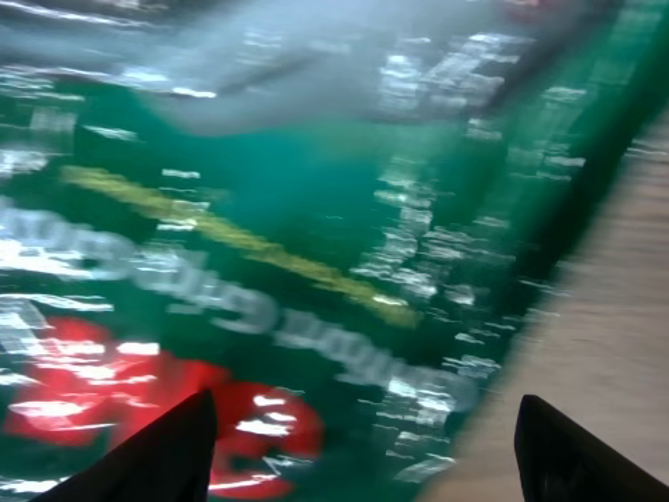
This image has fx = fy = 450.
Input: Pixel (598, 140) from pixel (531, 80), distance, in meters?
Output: 0.024
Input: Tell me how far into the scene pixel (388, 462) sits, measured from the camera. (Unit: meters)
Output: 0.120
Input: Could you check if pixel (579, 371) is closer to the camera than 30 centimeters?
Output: yes
